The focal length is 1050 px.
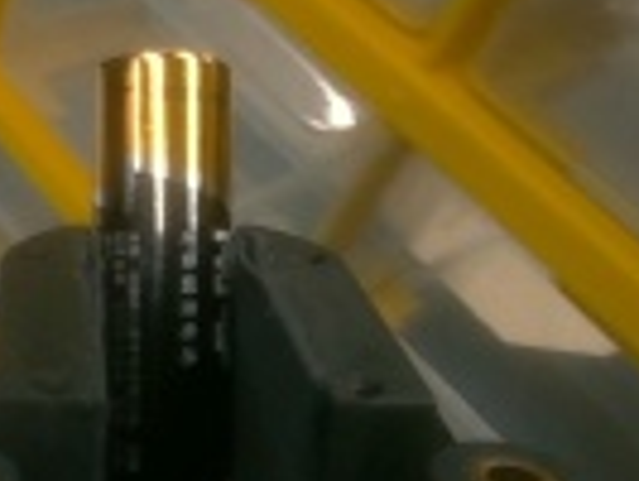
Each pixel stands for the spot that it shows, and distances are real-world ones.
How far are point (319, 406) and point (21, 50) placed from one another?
0.233m

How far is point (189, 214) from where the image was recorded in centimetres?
10.5

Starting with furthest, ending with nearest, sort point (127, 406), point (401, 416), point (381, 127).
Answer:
point (381, 127), point (127, 406), point (401, 416)

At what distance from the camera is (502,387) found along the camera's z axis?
217 millimetres

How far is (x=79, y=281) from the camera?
0.092 meters

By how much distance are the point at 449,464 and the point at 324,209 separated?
148 millimetres

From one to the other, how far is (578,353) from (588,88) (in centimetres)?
4.8

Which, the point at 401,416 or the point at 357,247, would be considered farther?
the point at 357,247

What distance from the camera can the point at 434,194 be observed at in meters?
0.210

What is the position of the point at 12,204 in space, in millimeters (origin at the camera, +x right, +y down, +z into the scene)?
(-89, -11, 293)

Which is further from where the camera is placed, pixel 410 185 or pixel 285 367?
pixel 410 185

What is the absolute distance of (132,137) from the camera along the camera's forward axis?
10.7 centimetres

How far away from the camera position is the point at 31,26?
279 millimetres

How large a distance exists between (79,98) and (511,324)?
13.2cm

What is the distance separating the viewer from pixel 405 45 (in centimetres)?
20.3

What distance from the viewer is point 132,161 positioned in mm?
106

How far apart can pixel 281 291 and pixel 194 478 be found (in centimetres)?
2.3

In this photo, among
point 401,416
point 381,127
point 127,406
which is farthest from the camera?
point 381,127

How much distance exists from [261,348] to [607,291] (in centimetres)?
10.7

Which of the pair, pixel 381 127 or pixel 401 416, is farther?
pixel 381 127

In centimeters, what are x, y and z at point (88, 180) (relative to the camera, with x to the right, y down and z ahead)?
(-6.3, -1.7, 28.0)

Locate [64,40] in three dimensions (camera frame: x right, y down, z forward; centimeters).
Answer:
(-6.8, -5.4, 27.4)

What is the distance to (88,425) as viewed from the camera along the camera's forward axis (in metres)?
0.074
